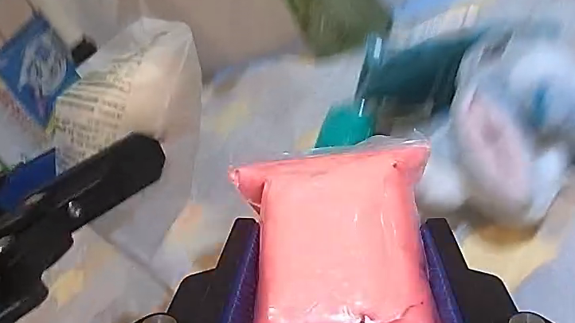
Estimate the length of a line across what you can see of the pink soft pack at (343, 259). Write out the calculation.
Physical size ≈ 3.6 cm
Edges: (259, 266), (422, 254)
Apparent size = sqrt((422 - 259)^2 + (266 - 254)^2) = 163 px
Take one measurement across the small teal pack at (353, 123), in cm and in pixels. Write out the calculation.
Physical size ≈ 3.8 cm
Edges: (320, 128), (374, 121)
Apparent size = sqrt((374 - 320)^2 + (128 - 121)^2) = 54 px
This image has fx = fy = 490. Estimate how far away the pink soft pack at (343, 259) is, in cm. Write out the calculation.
Distance = focal length * physical size / apparent size = 490 * 3.6 / 163 = 10.8 cm
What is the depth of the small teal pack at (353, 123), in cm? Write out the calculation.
Distance = focal length * physical size / apparent size = 490 * 3.8 / 54 = 34.5 cm
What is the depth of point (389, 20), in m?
0.488
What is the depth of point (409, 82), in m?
0.316
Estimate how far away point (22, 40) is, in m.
0.559
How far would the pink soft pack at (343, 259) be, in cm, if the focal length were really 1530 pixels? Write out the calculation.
Distance = focal length * physical size / apparent size = 1530 * 3.6 / 163 = 33.8 cm
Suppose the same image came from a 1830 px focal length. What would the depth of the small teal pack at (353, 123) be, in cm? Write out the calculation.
Distance = focal length * physical size / apparent size = 1830 * 3.8 / 54 = 128.8 cm
